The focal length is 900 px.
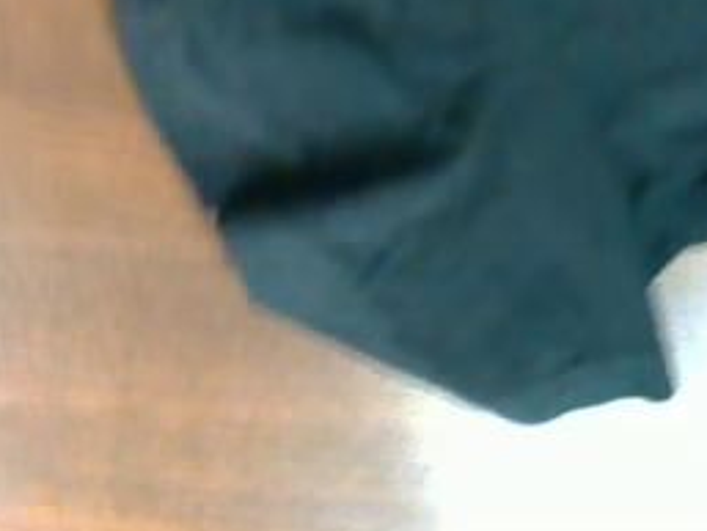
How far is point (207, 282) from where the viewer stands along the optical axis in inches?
13.66

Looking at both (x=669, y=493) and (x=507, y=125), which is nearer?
(x=507, y=125)

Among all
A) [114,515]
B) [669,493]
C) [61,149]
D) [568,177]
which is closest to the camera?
[61,149]

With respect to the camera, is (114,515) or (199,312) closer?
(199,312)

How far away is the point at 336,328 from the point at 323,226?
0.045m

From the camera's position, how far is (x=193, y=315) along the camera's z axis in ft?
1.154

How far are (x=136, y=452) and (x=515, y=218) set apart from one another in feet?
0.594

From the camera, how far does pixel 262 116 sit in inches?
12.78

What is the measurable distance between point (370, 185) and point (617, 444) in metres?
0.170

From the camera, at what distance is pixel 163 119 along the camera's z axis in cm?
32.1

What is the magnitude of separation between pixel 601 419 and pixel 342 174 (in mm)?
164

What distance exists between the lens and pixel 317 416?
0.377 metres

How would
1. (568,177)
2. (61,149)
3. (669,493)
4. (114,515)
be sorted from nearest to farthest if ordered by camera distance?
(61,149) → (568,177) → (114,515) → (669,493)

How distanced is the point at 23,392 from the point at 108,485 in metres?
0.055

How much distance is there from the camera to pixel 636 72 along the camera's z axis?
1.112 ft

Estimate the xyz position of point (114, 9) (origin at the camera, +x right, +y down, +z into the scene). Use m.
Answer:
(-0.083, -0.089, 0.304)

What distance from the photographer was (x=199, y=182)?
0.331m

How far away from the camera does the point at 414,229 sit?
34.2 centimetres

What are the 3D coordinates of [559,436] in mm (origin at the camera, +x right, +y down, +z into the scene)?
(90, 74, 398)

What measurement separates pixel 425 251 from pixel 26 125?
0.155 m

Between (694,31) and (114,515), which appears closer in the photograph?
(694,31)

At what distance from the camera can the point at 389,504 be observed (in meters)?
0.398

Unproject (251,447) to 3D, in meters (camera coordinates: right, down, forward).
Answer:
(-0.043, 0.075, 0.377)
